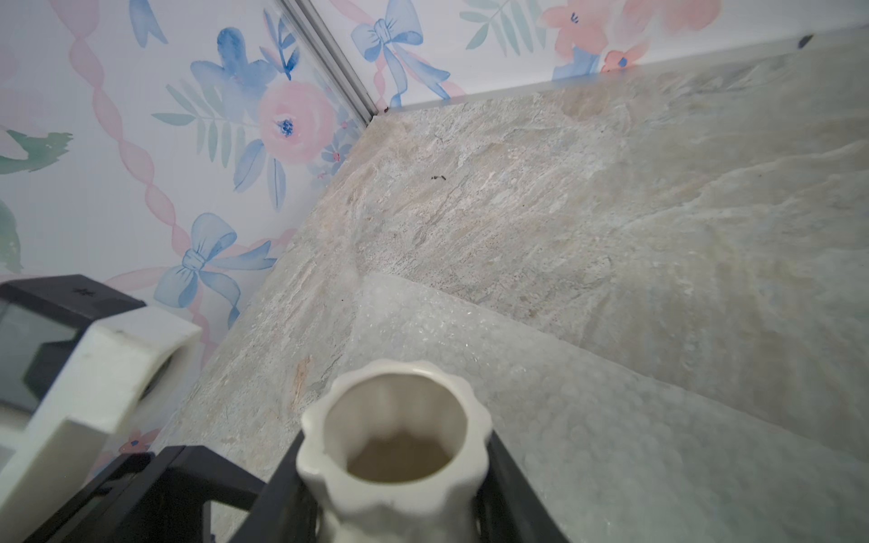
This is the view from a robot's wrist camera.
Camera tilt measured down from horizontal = 48°
